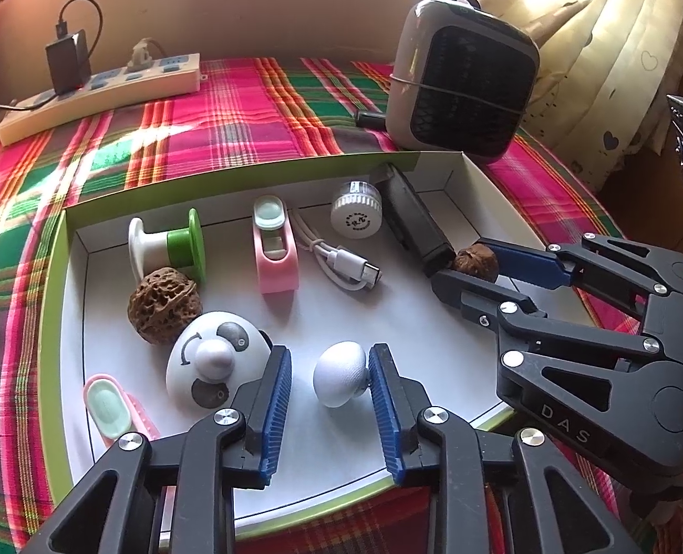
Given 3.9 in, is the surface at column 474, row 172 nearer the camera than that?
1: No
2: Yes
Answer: 1
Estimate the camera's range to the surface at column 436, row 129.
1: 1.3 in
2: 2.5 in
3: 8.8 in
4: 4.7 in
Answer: 3
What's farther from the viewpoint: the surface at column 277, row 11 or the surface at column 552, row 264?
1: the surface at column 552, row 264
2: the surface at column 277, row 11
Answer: 2
